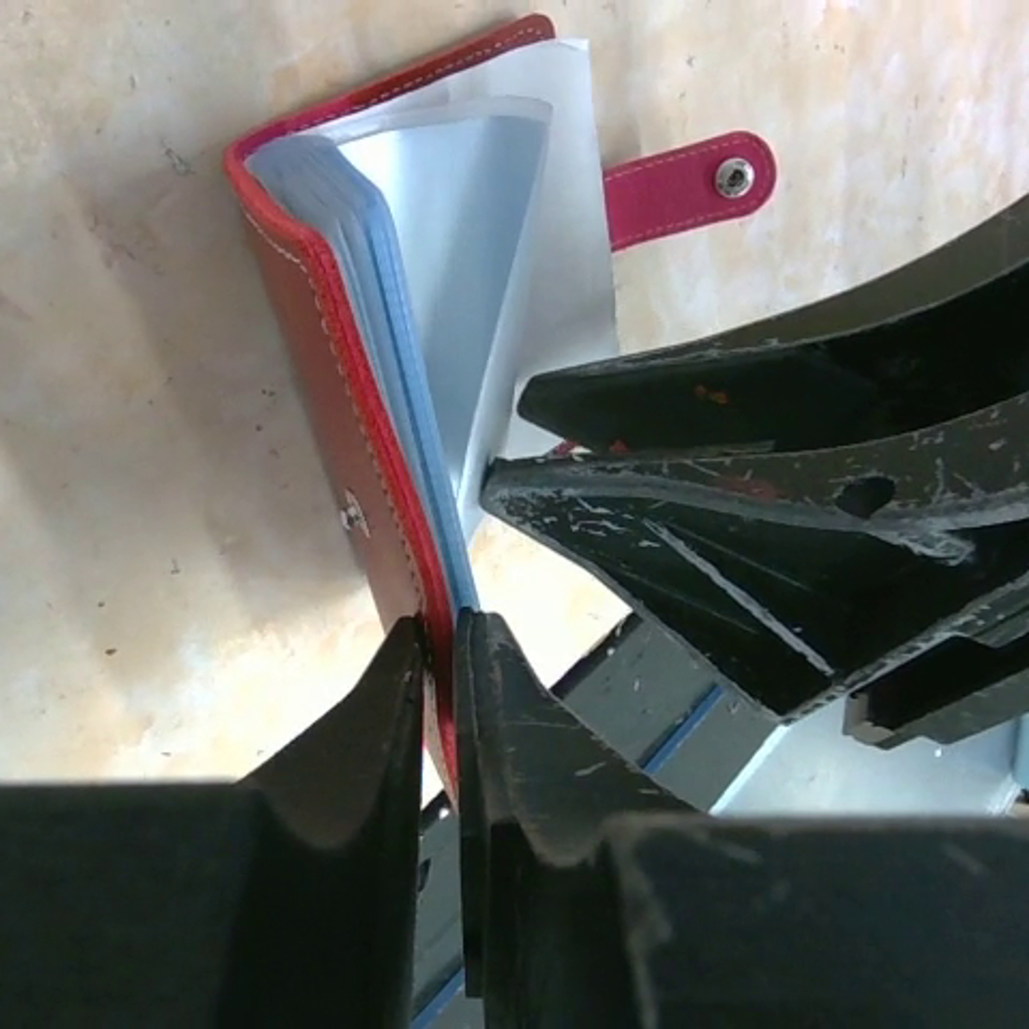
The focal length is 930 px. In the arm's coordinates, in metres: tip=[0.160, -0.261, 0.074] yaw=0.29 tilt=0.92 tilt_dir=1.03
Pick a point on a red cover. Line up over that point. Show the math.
Red cover: at (667, 198)
Spot straight below the gripper: (243, 543)
Offset right in the image ≈ 0.119 m
Offset up in the image ≈ 0.070 m
Image right, in the arm's axes = (cos(yaw), sin(yaw)) = (cos(0.29), sin(0.29)) = (0.958, 0.286)
Image up, in the arm's axes = (-sin(yaw), cos(yaw)) = (-0.286, 0.958)
Move = offset right * image right + offset up * image up = 0.119 * (0.958, 0.286) + 0.070 * (-0.286, 0.958) = (0.094, 0.101) m
Goal = tip + move = (0.160, -0.261) + (0.094, 0.101) = (0.254, -0.160) m
Length of the move = sqrt(0.094^2 + 0.101^2) = 0.138 m
Lined up before moving (within 0.02 m)? 0.138 >= 0.02, so no
